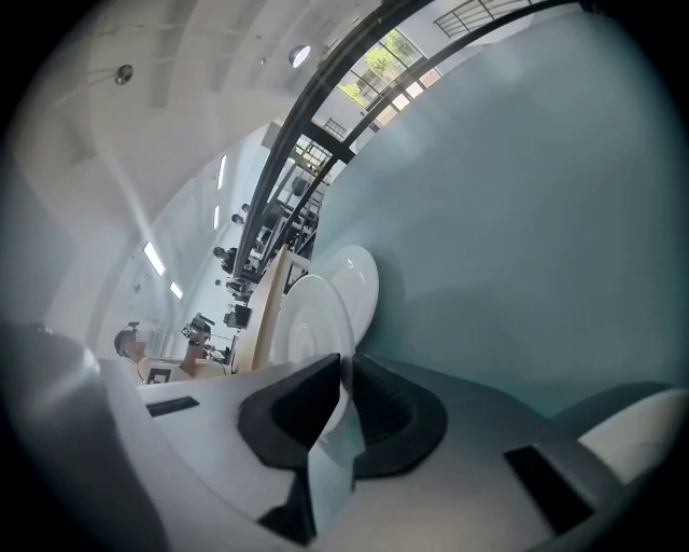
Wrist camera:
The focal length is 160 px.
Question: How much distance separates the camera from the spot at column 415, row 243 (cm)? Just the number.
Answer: 14.9

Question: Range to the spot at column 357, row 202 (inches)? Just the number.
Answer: 11.3

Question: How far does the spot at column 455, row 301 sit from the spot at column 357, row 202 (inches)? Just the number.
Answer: 9.7

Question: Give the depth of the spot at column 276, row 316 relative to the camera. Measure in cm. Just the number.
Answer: 73.6

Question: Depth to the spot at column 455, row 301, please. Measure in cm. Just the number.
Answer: 10.1

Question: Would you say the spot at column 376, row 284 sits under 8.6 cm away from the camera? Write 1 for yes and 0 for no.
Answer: 0

